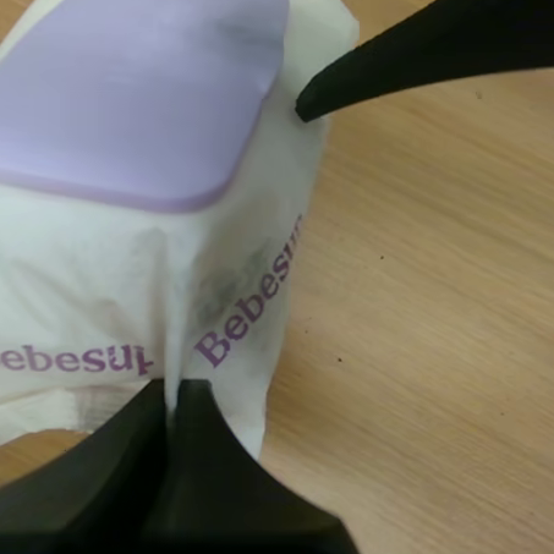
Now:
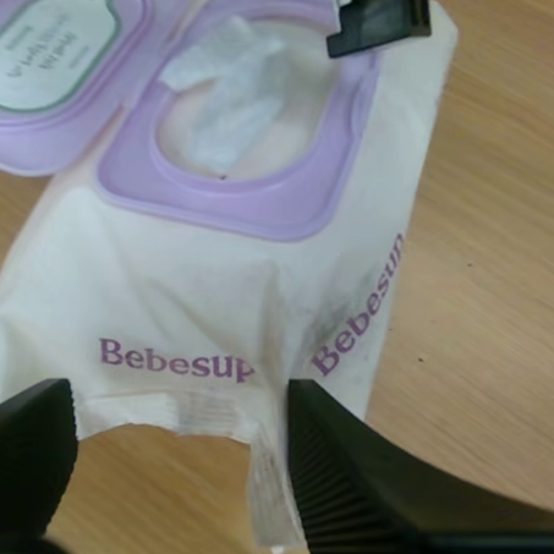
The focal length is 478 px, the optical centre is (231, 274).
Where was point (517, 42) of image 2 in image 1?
hidden
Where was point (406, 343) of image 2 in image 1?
[323, 343]
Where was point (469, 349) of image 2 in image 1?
[387, 343]
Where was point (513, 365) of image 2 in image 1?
[432, 355]
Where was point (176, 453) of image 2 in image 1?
hidden
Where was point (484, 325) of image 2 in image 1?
[401, 318]
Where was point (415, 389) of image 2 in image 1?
[336, 391]
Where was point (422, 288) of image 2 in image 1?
[335, 285]
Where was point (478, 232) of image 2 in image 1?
[387, 225]
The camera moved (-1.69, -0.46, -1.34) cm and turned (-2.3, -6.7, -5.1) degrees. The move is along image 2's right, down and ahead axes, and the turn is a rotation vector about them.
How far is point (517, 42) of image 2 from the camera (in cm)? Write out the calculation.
Same point in image 1: hidden, so can't triangulate
Depth ~ 28.2 cm
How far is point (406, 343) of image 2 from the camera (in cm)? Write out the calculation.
Same point in image 1: (323, 343)
Lens distortion: small
With the camera's turn undone = (323, 343) rotated by (2.3, 6.7, 5.1) degrees = (376, 336)
Disparity in x = 376 - 406 = -30 px
Pixels from centre = 376 - 231 = 145 px
Depth = (focal length * move right - pixels from centre * move ahead) / disparity = (478 * (-1.69) - 145 * (-1.34)) / (-30) = (-807.82 - (-194.3)) / (-30) = -613.52 / (-30) = 20.5 cm
